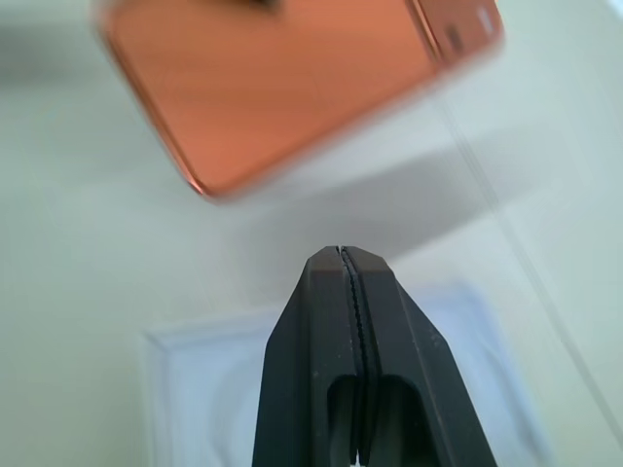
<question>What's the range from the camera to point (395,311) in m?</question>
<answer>0.067 m</answer>
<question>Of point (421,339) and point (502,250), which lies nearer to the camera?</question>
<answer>point (421,339)</answer>
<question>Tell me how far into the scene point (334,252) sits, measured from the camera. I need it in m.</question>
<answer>0.087 m</answer>
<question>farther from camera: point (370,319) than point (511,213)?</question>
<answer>nope</answer>
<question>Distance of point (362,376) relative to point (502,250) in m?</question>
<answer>0.248 m</answer>
